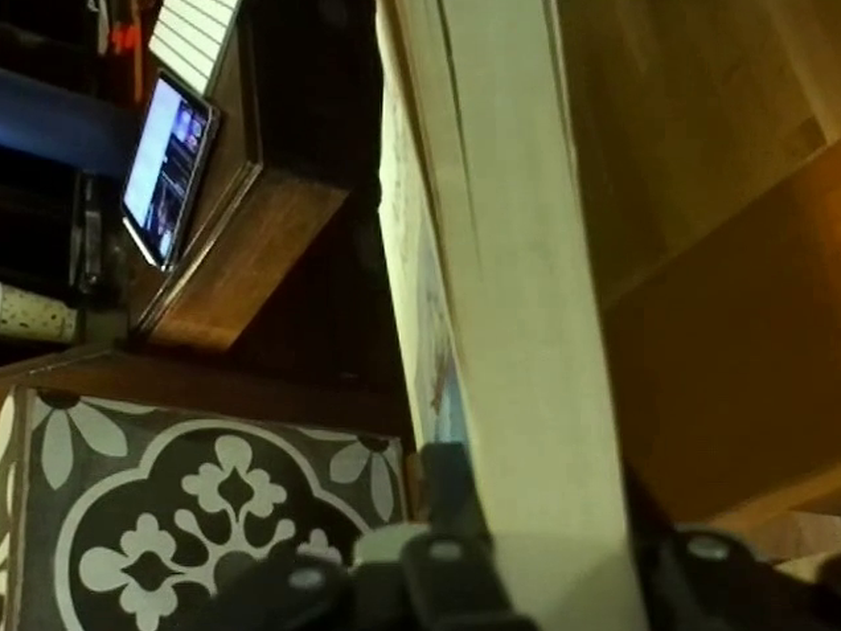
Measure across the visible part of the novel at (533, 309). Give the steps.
True size ≈ 2.1 cm
Endpoints: (451, 326), (596, 297)
Apparent size = sqrt((596 - 451)^2 + (326 - 297)^2) = 148 px
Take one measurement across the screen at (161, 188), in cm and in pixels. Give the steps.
True size ≈ 19.4 cm
Endpoints: (142, 253), (191, 89)
Apparent size = sqrt((191 - 142)^2 + (253 - 89)^2) = 171 px
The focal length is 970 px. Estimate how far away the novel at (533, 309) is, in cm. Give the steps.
Depth = focal length * true size / apparent size = 970 * 2.1 / 148 = 13.8 cm
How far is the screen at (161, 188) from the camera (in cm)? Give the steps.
Depth = focal length * true size / apparent size = 970 * 19.4 / 171 = 110.0 cm
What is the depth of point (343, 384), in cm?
127.9
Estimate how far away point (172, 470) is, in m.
0.281
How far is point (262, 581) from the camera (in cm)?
12.0
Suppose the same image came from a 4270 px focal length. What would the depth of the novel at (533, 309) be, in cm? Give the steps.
Depth = focal length * true size / apparent size = 4270 * 2.1 / 148 = 60.6 cm
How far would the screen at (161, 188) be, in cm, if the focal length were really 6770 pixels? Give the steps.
Depth = focal length * true size / apparent size = 6770 * 19.4 / 171 = 768.1 cm
